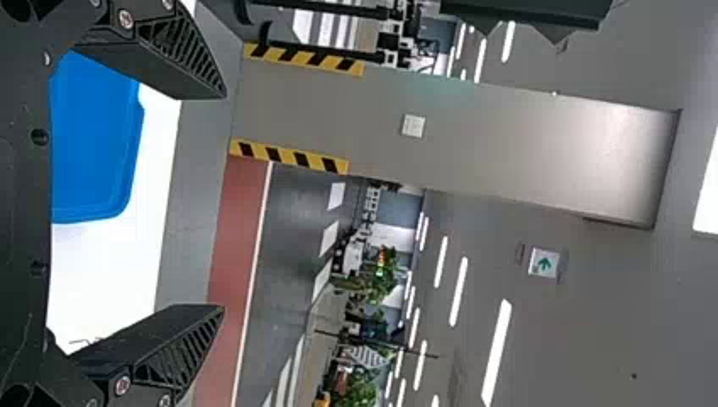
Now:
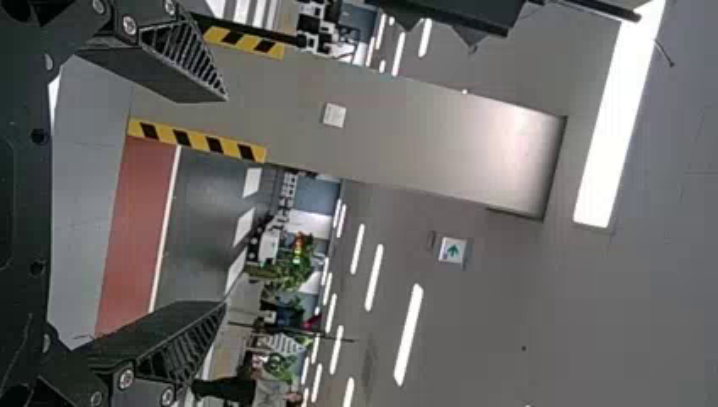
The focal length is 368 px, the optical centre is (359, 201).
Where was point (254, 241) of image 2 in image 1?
[339, 253]
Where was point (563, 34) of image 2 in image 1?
[673, 19]
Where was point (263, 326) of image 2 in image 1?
[347, 337]
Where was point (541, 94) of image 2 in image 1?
[645, 88]
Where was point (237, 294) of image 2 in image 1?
[324, 304]
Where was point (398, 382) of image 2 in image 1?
[486, 403]
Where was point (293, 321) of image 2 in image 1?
[377, 333]
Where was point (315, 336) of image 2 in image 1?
[399, 350]
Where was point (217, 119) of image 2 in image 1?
[304, 136]
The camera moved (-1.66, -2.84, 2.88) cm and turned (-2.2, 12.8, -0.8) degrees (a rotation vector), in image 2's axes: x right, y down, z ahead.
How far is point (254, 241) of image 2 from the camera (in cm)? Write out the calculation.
In image 1: (339, 253)
Lens distortion: small
Without the rotation = (339, 253) rotated by (2.2, -12.8, 0.8) degrees = (254, 239)
Shift in y = 239 - 241 = -2 px, too small to triangulate
Estimated depth ~ 674.4 cm
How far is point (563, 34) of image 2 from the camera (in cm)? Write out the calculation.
In image 1: (673, 19)
Lens distortion: small
Without the rotation = (673, 19) rotated by (2.2, -12.8, 0.8) degrees = (558, 32)
Shift in x = 558 - 563 = -5 px, too small to triangulate
Estimated depth ~ 260.4 cm
